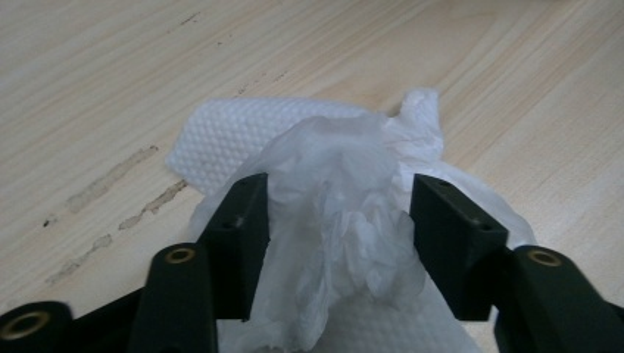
### is the camera less than 9 inches away from the crumpled white tissue at column 339, row 169
(A) Yes
(B) No
(A)

### Can you tell how far point column 508, row 184 is from the camera?
(A) 10.2 inches
(B) 2.7 inches
(C) 1.4 inches
(D) 5.2 inches
(D)

### How far is point column 240, row 77 from me, looking through this camera?
(A) 6.2 inches
(B) 10.4 inches
(A)

